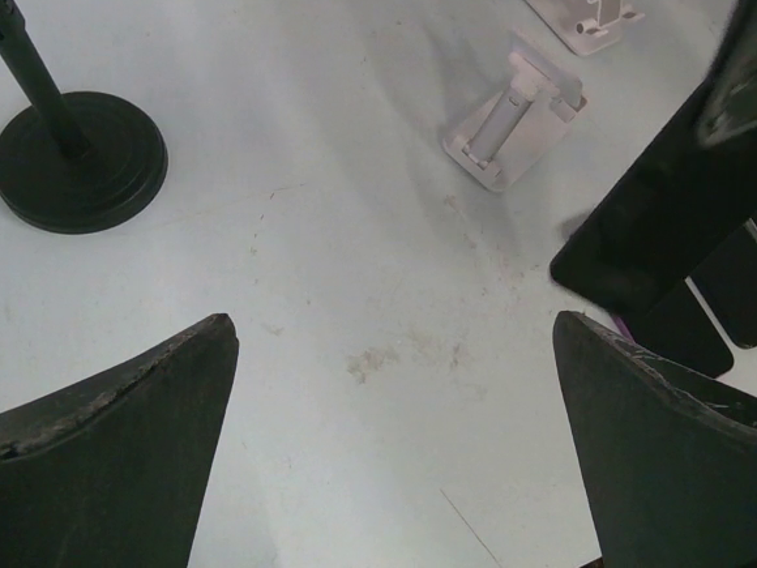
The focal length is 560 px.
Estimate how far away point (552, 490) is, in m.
0.368
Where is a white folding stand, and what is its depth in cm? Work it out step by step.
Position in the image: (503, 137)
Edges: (476, 177), (553, 64)
Span in pixels = sqrt((553 - 476)^2 + (177 - 64)^2) = 137 px
Real span: about 10.5 cm
Depth = focal length * real span / span in pixels = 560 * 10.5 / 137 = 42.9 cm
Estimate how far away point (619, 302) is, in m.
0.379
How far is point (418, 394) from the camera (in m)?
0.378
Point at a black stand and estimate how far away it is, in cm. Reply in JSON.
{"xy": [81, 153], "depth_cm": 38.6}
